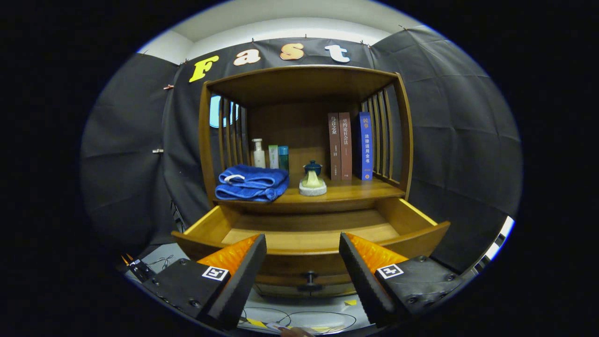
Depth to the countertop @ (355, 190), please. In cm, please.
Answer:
around 40.9 cm
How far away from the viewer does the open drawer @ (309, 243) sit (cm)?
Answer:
around 34.5 cm
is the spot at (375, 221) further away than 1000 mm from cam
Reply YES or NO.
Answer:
NO
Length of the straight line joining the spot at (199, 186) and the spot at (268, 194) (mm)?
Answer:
around 1042 mm
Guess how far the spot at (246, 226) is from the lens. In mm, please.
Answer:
around 425 mm
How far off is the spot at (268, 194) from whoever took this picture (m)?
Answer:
around 0.347 m
